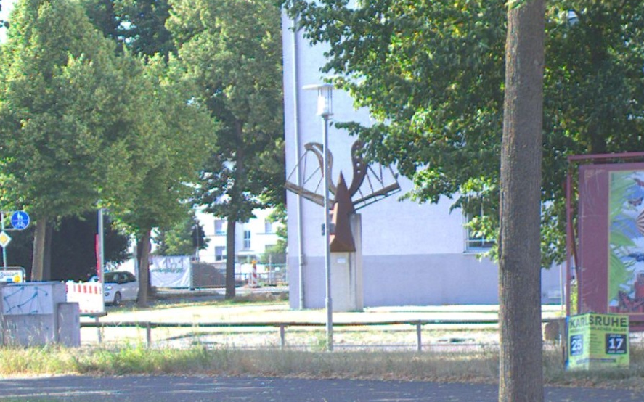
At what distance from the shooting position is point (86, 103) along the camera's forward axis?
79408 millimetres

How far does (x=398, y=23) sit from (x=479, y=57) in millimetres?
1092

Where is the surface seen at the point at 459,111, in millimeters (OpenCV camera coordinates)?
(1523, -983, 27598)

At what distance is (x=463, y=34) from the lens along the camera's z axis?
28740 mm

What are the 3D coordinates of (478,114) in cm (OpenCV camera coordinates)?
(174, -96, 2775)

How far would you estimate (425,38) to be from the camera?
27.4m

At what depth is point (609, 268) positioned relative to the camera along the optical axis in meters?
27.2

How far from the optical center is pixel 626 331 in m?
26.9

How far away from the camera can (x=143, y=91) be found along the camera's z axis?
263 feet

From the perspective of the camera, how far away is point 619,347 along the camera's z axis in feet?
88.1

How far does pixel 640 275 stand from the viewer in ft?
88.9

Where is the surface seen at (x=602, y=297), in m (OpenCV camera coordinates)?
(3.06, 1.06, 27.20)

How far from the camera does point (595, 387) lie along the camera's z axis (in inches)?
1001
